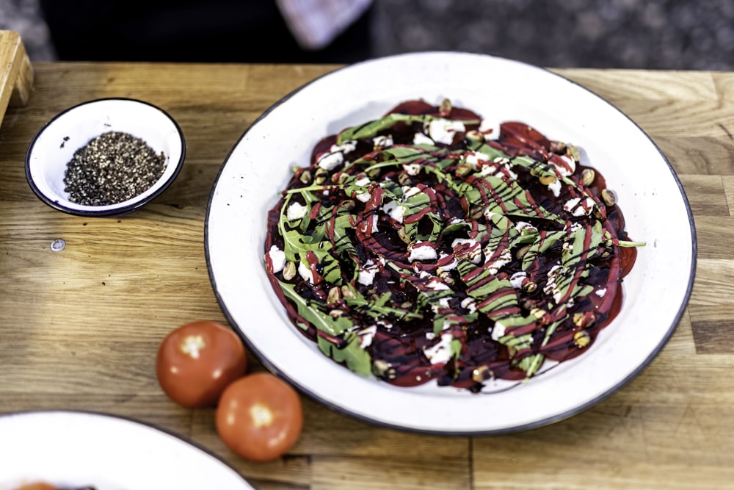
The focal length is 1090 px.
camera depth of the red tomato seen at (200, 363) - 28.3 inches
the small white bowl seen at (89, 128) span across - 4.9 inches
the red tomato seen at (200, 363) span across - 2.4 inches
est. distance the ground black pepper seen at (112, 170) to the red tomato seen at (200, 363) - 8.0 inches
the ground black pepper actual length - 3.2 inches
